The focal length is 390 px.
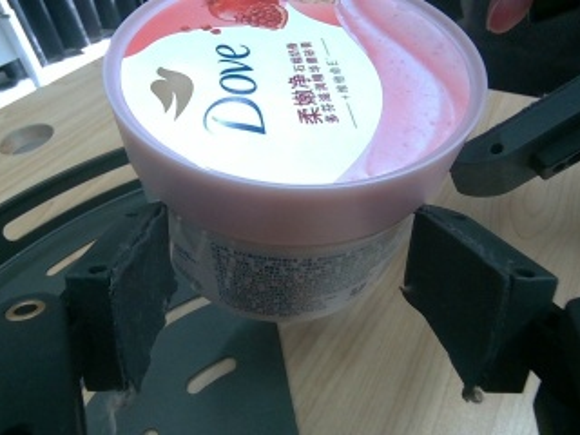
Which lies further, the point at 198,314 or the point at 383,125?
the point at 198,314

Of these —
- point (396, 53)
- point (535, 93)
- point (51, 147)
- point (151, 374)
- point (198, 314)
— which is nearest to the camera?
point (396, 53)

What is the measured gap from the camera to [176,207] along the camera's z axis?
0.085 metres

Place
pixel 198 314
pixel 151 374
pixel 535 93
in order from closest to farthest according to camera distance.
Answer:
pixel 151 374 → pixel 198 314 → pixel 535 93

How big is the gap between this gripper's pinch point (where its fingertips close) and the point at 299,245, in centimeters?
3.2

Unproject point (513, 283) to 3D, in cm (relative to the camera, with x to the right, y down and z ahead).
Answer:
(3.3, 1.0, 6.1)

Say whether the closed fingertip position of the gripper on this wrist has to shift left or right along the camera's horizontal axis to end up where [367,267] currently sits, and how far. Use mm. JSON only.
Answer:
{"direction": "right", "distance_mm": 20}

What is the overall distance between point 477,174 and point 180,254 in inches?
3.33

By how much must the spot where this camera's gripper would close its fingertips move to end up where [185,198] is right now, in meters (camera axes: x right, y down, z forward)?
(-0.020, -0.011, -0.034)

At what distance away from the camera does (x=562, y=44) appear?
94.4cm

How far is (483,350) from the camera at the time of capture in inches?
2.76

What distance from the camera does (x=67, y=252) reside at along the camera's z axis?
23.8 centimetres

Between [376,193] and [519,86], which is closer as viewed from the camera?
[376,193]

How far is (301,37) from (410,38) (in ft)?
0.087

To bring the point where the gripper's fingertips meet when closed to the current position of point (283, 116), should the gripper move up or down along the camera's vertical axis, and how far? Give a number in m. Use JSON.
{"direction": "up", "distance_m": 0.028}

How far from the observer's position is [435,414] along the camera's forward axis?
171 millimetres

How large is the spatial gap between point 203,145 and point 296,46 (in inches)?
1.52

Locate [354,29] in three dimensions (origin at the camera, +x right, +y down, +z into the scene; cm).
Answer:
(1.6, -4.7, 10.0)

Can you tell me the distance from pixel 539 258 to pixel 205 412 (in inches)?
7.59

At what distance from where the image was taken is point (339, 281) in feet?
0.325

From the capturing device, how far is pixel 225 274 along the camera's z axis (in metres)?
0.096

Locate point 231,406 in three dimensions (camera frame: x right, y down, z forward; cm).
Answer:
(-2.6, 8.4, 17.2)

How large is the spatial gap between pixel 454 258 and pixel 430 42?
0.055 meters

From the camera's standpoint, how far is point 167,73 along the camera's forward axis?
0.286 ft

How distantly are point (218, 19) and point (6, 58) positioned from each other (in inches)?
72.20

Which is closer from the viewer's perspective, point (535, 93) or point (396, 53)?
point (396, 53)

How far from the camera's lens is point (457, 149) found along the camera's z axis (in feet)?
0.272
